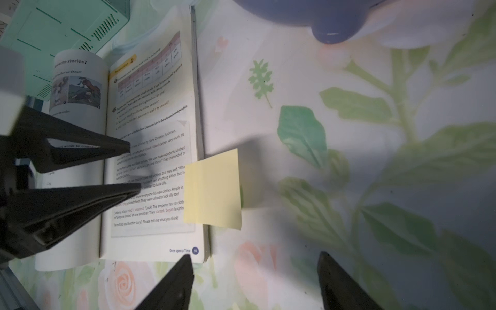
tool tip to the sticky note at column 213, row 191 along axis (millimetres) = 51
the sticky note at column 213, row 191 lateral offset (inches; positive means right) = -1.2
